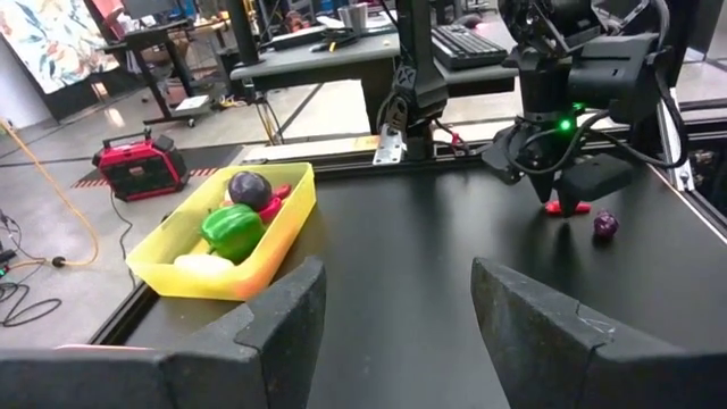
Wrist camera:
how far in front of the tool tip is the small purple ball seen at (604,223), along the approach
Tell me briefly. About 30.9 cm.
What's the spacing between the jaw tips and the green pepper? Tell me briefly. 43.4 cm.
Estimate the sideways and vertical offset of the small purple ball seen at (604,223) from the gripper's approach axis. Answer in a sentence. Go 27.4 cm right and 11.1 cm down.
